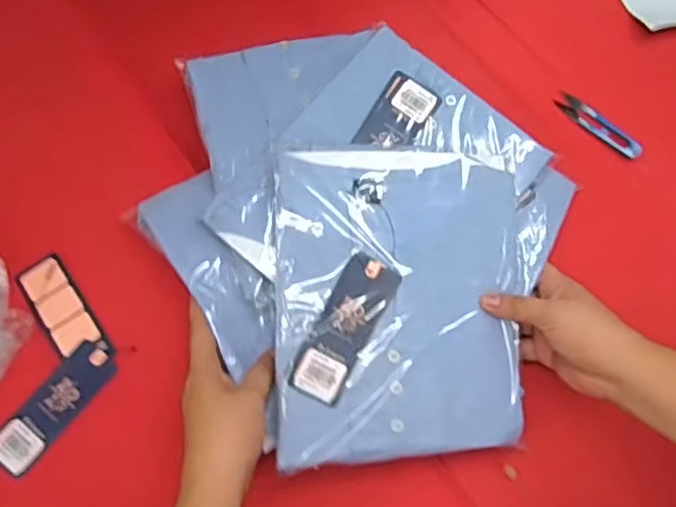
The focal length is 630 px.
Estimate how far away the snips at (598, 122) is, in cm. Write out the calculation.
Edges: (558, 96), (639, 157)
Physical span ≈ 10.8 cm
Span in pixels = √((639 - 558)² + (157 - 96)²) = 101 px
Depth = focal length · physical span / span in pixels = 630 · 10.8 / 101 = 67.4 cm
